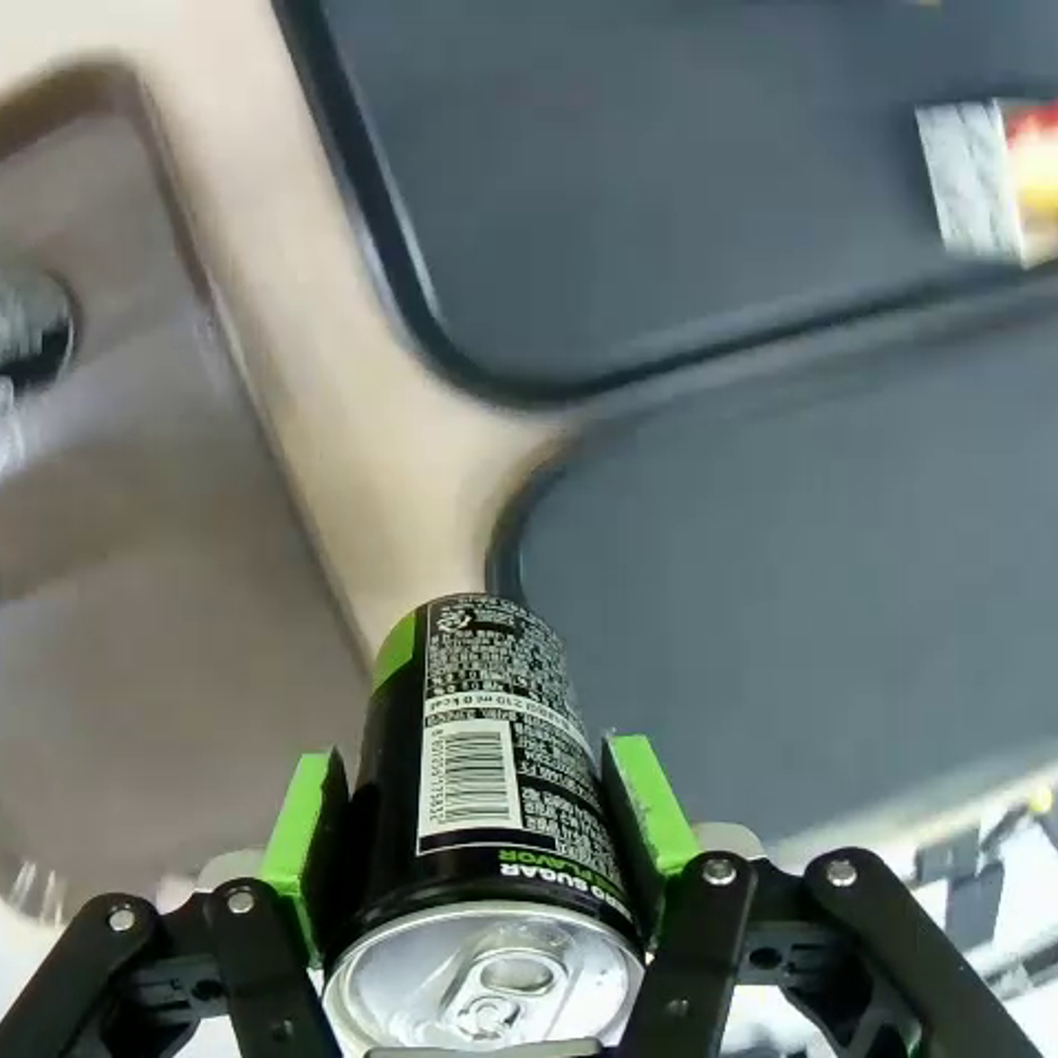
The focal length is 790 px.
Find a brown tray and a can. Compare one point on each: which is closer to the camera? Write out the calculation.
Brown tray: at (111, 737), depth ≈ 35.4 cm
Can: at (488, 935), depth ≈ 9.4 cm
Compare the depths: 9.4 < 35.4
Closer to the camera: can
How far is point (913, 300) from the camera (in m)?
0.262
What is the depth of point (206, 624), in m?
0.324
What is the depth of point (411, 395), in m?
0.283
